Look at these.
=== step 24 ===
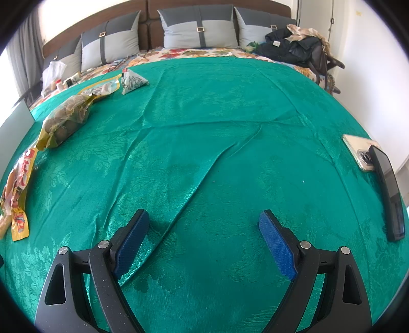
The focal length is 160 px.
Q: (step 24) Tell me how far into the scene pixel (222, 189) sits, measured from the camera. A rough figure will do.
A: About 13 cm from the camera.
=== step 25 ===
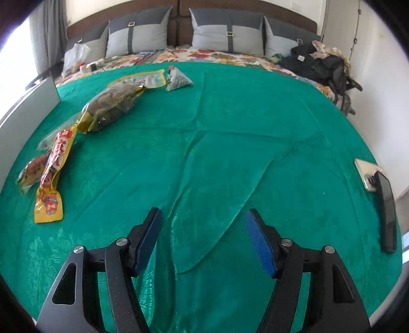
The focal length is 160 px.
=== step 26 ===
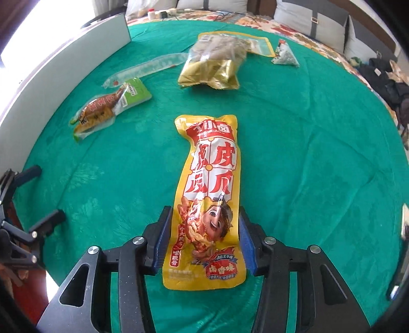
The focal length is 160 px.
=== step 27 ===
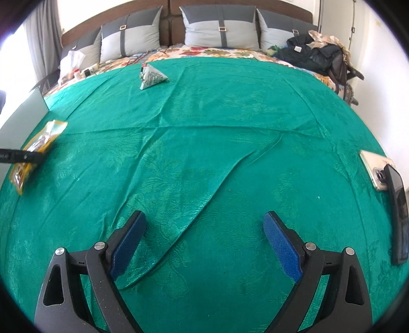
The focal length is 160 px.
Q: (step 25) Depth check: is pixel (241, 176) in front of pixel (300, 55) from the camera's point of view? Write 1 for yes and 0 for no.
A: 1
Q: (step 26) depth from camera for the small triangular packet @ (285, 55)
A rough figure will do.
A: I'd estimate 21 cm.
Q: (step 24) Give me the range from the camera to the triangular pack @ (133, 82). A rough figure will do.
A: About 26 cm.
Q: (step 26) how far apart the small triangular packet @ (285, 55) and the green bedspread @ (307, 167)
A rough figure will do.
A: My estimate is 23 cm.
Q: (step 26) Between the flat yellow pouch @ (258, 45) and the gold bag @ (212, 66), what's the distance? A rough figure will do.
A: It's about 18 cm.
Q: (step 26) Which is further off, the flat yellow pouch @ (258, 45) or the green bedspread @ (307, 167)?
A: That would be the flat yellow pouch.
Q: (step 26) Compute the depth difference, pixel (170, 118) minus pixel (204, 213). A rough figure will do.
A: 7 cm, approximately.
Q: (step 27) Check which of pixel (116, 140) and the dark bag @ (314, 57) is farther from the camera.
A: The dark bag @ (314, 57) lies farther out.
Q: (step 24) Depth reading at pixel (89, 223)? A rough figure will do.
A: Roughly 11 cm from the viewpoint.
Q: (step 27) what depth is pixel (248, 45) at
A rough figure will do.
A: That's 86 cm.
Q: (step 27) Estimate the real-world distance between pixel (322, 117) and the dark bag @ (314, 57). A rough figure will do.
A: It's about 99 cm.
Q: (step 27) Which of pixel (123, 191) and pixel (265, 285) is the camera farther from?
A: Pixel (123, 191) is further away.
